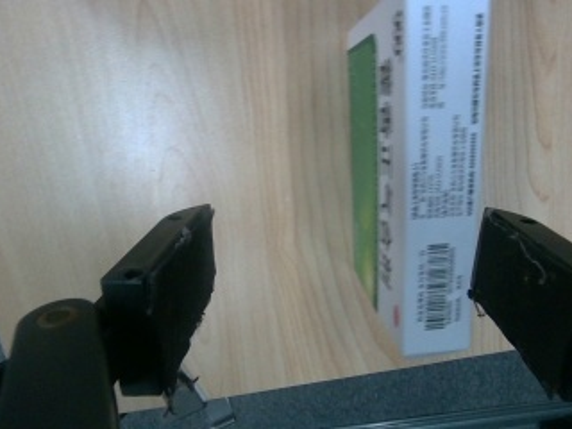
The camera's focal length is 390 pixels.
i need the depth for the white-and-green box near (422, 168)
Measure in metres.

About 0.136 meters.

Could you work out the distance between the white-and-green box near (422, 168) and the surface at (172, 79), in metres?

About 0.145 meters.

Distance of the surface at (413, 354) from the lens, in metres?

About 0.155 meters.

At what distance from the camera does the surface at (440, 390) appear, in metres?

About 0.996 meters.

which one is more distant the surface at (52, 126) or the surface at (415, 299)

The surface at (52, 126).

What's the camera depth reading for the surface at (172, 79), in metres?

About 0.212 meters.

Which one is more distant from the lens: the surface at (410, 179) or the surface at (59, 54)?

The surface at (59, 54).

